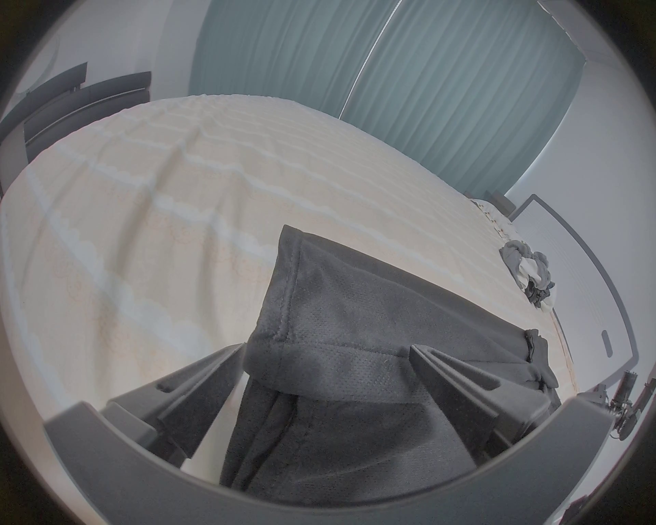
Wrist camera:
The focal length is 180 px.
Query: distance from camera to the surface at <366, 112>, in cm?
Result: approx. 113.3 centimetres
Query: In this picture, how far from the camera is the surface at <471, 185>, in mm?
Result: approx. 1303 millimetres
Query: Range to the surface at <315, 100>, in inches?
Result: approx. 44.4 inches
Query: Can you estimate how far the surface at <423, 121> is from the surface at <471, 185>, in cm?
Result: approx. 75.0 centimetres
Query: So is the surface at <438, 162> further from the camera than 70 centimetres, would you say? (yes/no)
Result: yes
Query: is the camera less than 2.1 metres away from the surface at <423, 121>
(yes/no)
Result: yes
